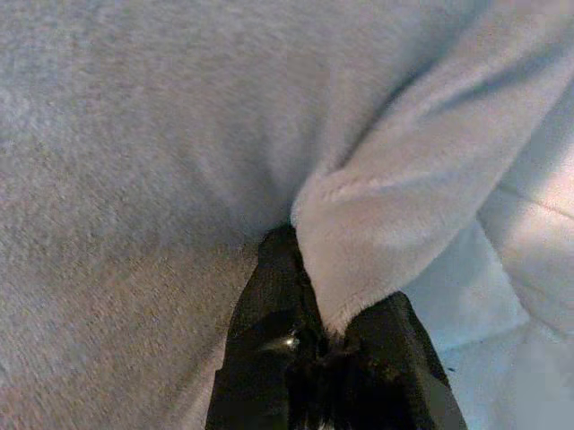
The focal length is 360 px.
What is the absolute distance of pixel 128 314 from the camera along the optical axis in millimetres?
76

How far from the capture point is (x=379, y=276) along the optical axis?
6.4 cm

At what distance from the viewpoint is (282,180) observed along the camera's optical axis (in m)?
0.07

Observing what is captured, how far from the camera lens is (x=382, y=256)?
6.5cm

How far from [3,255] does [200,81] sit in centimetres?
4.6

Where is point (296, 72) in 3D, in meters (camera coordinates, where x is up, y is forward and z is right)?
(0.025, 0.065, 0.002)

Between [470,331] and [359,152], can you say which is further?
[470,331]

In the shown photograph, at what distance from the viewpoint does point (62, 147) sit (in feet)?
0.20

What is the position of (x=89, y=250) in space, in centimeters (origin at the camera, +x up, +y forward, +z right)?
(-0.7, 7.0, -3.8)

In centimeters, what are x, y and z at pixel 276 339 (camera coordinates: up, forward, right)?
(-2.1, 6.0, -0.2)

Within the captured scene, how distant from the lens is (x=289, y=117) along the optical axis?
0.07m

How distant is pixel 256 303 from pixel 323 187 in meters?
0.03

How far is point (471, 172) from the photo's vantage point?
69 mm

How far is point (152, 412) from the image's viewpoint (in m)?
0.08

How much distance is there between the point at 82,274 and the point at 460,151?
0.251 ft

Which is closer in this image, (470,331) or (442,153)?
(442,153)

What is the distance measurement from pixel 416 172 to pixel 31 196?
68 mm

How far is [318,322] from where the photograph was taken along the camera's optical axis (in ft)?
0.21

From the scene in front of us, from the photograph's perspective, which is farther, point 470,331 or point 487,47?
point 470,331
